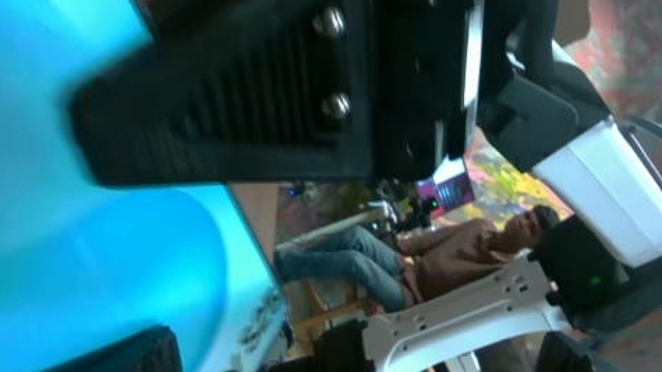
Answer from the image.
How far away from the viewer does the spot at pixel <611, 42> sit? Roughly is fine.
231 cm
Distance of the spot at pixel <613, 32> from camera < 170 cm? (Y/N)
N
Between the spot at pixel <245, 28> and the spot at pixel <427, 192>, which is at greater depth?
the spot at pixel <427, 192>
